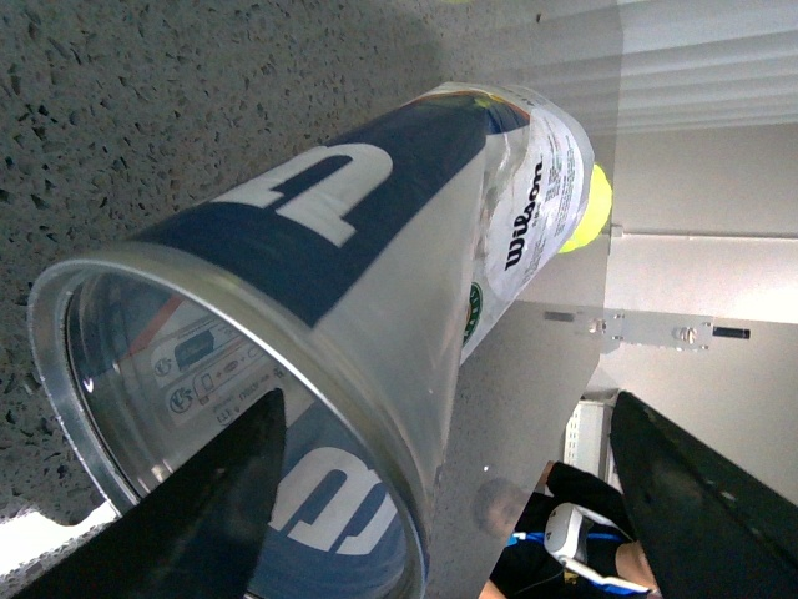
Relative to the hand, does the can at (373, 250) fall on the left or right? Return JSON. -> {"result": "left"}
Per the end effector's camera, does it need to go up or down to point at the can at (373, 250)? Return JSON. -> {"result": "up"}
